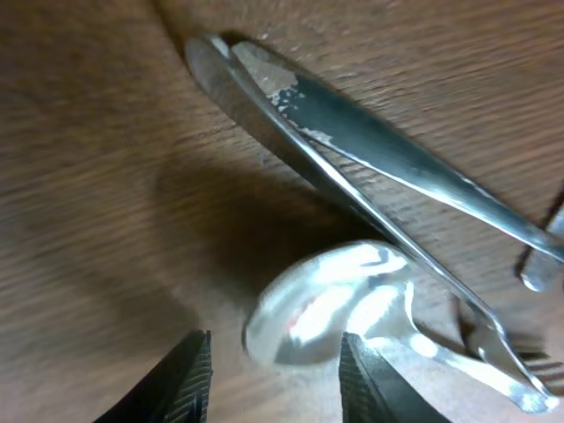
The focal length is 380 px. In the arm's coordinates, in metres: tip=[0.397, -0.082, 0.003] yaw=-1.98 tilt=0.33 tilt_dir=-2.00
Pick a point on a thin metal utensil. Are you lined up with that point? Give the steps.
Thin metal utensil: at (541, 269)
Going straight down, the gripper lands at: (266, 342)
Error right in the image ≈ 0.101 m
Error up in the image ≈ -0.002 m
Image right, in the arm's axes = (cos(yaw), sin(yaw)) = (cos(-1.98), sin(-1.98)) = (-0.398, -0.917)
Image up, in the arm's axes = (-sin(yaw), cos(yaw)) = (0.917, -0.398)
Move = error right × image right + error up × image up = 0.101 × (-0.398, -0.917) + (-0.002) × (0.917, -0.398) = (-0.042, -0.092) m
Goal = tip + move = (0.397, -0.082) + (-0.042, -0.092) = (0.355, -0.174) m
Distance to move = √((-0.042)² + (-0.092)²) = 0.101 m
Lined up (within 0.02 m)? 0.101 ≥ 0.02, so no
